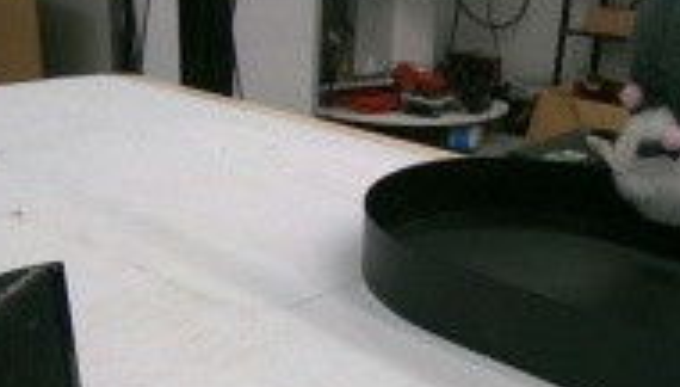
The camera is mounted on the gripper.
### I need to know which of the spot at pixel (603, 37) and the spot at pixel (620, 120) is farther from the camera.
the spot at pixel (603, 37)

### Work out how far the spot at pixel (492, 331) is from the camera's viewpoint.
around 26.2 cm

### What's the distance from my viewpoint to the spot at pixel (55, 378)?
around 8.7 cm

### Can you tell me which is farther away, the spot at pixel (69, 123) or the spot at pixel (180, 202)?
the spot at pixel (69, 123)

### Depth of the spot at pixel (409, 180) from the viewer?
around 37.4 cm

### What is the true 3D distance from the spot at pixel (603, 37) to the spot at pixel (69, 123)?
around 292.3 cm

